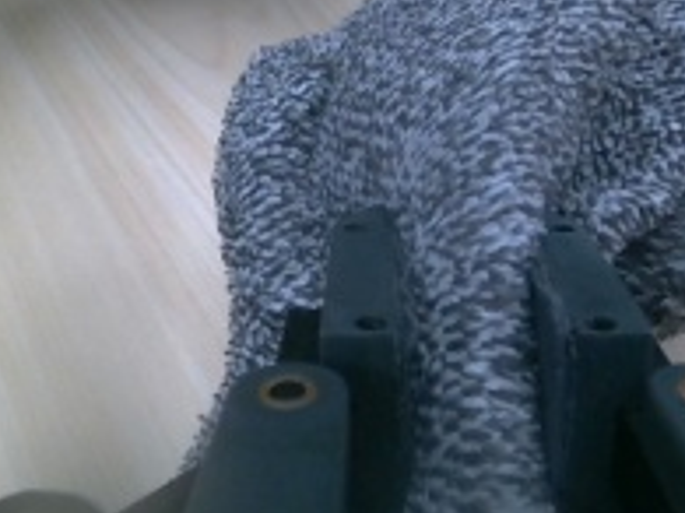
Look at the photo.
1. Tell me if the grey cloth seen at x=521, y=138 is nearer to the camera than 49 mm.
No.
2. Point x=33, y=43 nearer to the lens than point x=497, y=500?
No.
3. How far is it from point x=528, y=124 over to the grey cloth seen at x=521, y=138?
Best guess: 2 mm.
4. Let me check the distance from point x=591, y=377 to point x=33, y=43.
I'd say 233 mm.
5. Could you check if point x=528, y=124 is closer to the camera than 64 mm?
No.
